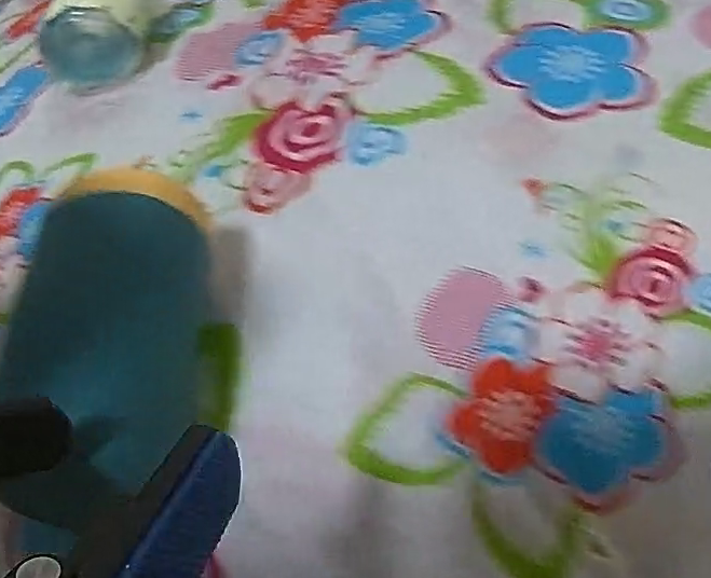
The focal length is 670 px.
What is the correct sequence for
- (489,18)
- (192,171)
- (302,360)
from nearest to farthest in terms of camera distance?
1. (302,360)
2. (192,171)
3. (489,18)

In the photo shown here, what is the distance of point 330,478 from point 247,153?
164mm

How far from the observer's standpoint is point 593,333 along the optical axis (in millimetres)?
202

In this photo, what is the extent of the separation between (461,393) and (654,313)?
6.9 centimetres

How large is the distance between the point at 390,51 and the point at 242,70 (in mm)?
83

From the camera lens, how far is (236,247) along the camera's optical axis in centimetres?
26.3

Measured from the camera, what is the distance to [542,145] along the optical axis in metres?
0.26

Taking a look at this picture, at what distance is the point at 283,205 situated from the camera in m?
0.27

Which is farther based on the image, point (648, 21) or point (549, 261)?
point (648, 21)

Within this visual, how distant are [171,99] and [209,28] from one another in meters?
0.08

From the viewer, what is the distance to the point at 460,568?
16.7 centimetres

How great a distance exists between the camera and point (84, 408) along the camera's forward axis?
172mm

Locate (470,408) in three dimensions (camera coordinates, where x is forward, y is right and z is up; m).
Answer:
(0.197, 0.034, -0.036)

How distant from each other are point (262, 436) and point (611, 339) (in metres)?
0.12

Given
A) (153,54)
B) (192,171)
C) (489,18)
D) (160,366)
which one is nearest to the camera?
(160,366)

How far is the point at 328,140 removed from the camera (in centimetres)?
29.2

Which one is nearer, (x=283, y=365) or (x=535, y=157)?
(x=283, y=365)

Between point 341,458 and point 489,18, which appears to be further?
point 489,18

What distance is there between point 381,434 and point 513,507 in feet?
0.15

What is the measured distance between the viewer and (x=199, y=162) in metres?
0.30

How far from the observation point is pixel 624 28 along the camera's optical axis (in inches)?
12.14

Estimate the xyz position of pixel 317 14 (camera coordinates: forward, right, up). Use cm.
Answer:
(37.6, -2.7, 16.3)

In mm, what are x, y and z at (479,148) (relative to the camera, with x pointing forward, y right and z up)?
(269, 51, 59)
